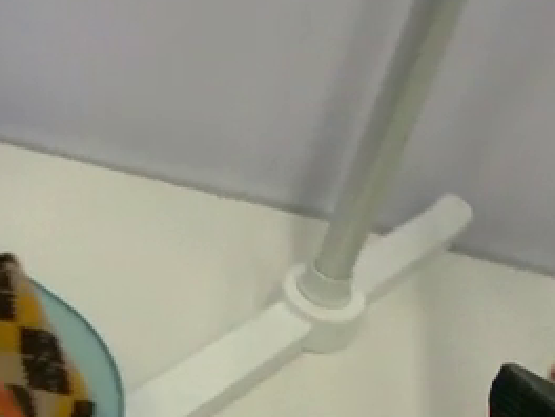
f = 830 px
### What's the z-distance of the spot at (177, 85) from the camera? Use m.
The camera is 0.620 m from the spot at (177, 85).

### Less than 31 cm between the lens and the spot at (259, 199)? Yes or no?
No.

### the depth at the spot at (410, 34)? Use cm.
Its depth is about 41.8 cm.

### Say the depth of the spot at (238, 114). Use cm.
I'd say 62.9 cm.

